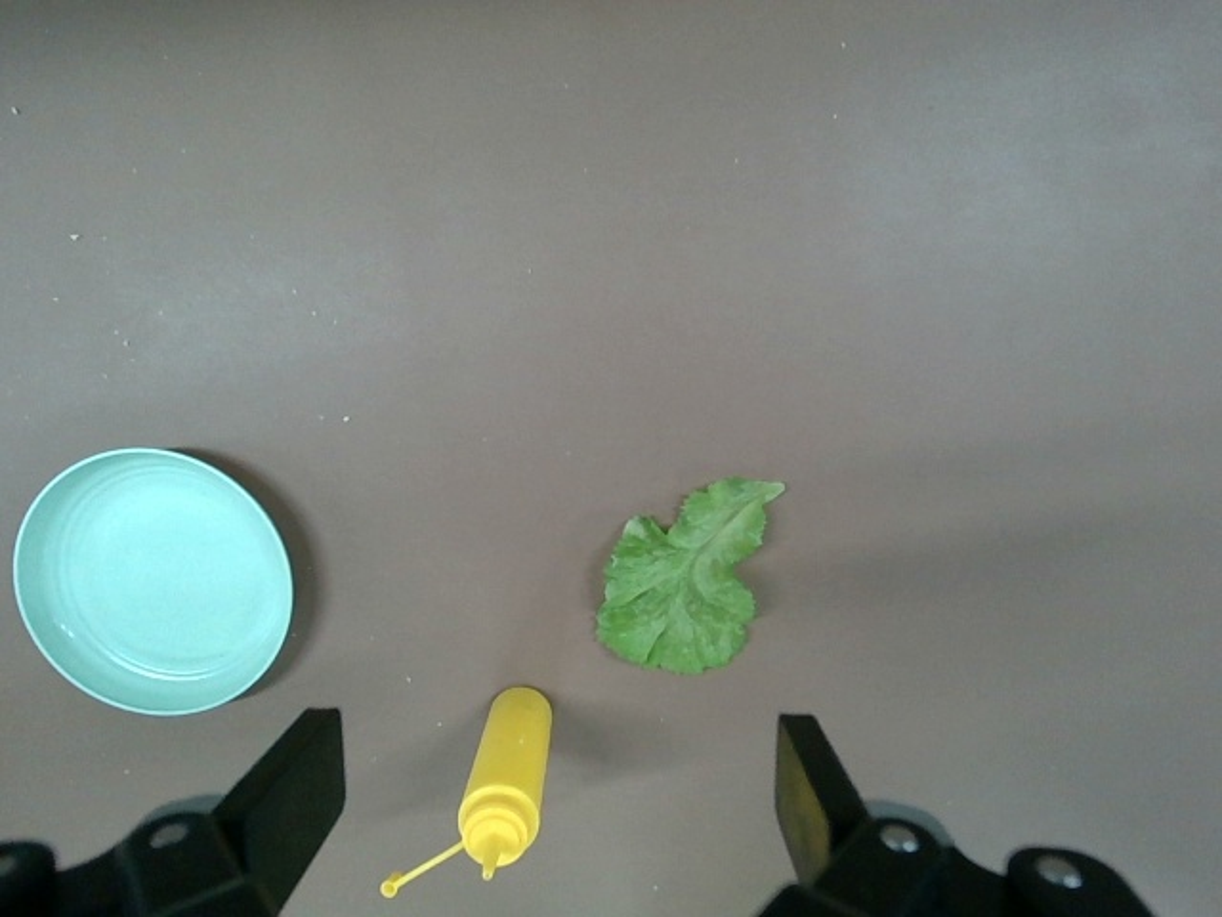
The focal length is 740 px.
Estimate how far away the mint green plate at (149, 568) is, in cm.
51.8
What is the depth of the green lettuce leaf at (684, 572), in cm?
55.7
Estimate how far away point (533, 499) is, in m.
0.541
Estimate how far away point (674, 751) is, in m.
0.571
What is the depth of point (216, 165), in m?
0.505
